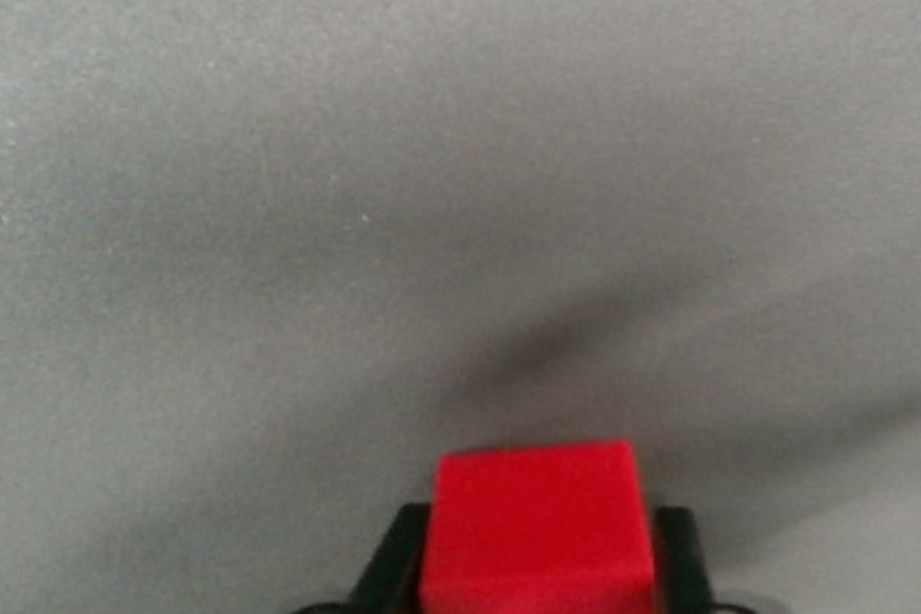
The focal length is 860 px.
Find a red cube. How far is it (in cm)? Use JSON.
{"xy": [539, 597], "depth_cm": 12.9}
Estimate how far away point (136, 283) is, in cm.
13.7
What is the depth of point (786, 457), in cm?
15.9
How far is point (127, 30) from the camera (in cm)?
12.5
